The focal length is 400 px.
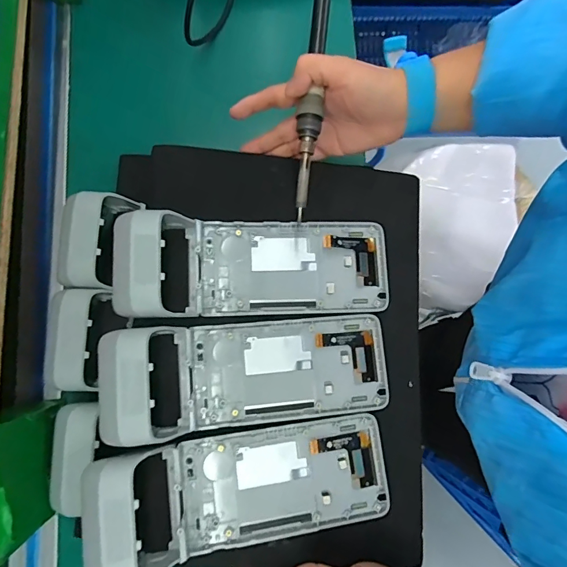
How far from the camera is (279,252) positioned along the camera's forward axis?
0.347 meters

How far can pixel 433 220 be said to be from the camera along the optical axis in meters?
0.697

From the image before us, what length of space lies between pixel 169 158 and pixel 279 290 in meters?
0.151

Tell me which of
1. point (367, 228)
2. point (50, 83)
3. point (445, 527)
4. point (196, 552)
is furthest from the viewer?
point (445, 527)

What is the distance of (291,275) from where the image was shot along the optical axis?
0.346m

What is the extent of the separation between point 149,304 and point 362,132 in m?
0.216

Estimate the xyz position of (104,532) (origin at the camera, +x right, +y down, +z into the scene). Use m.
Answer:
(-0.115, 0.160, 0.256)

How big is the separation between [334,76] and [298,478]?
306 mm

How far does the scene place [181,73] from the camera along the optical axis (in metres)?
0.453

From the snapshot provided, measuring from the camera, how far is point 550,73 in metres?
0.268

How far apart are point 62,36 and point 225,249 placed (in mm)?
298

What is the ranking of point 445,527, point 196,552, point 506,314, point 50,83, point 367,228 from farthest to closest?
point 445,527 → point 50,83 → point 367,228 → point 196,552 → point 506,314

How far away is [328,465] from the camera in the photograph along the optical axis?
12.67 inches

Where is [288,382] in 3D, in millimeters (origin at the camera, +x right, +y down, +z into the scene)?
(5, 82, 332)

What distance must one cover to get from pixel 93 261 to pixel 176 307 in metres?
0.075

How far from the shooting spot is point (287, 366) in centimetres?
33.3

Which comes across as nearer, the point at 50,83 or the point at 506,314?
the point at 506,314

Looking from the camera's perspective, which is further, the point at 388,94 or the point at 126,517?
the point at 388,94

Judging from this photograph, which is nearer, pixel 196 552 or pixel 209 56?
pixel 196 552

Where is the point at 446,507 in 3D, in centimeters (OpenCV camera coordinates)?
(44.3, 60.8, 108.8)

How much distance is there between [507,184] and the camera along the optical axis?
27.36 inches

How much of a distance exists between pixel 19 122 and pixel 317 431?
1.077 feet

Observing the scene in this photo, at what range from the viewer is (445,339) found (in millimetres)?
842
